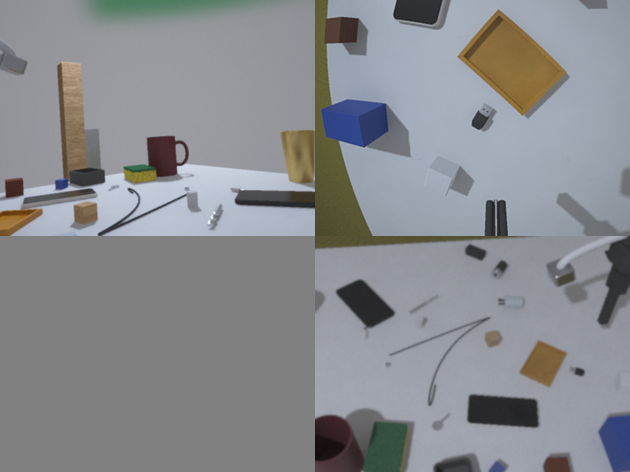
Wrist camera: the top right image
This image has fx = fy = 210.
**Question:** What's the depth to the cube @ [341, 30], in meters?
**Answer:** 0.229

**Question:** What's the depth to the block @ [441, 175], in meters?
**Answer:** 0.259

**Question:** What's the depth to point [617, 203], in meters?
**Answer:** 0.251

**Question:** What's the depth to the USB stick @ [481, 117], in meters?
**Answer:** 0.246

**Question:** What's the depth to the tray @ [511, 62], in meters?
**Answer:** 0.225

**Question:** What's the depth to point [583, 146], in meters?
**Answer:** 0.237

